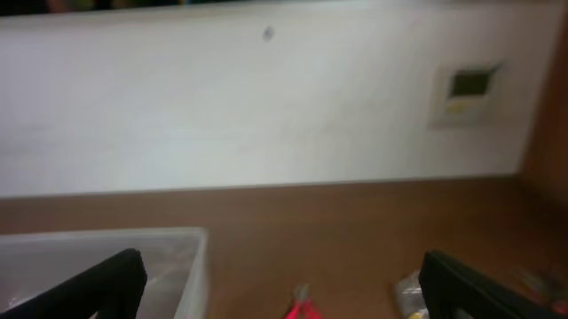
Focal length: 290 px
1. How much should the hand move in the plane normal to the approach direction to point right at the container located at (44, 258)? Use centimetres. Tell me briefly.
Move 32.5 cm left and 21.5 cm down.
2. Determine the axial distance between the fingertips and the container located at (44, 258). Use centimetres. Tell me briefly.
22.3 cm along the approach axis.
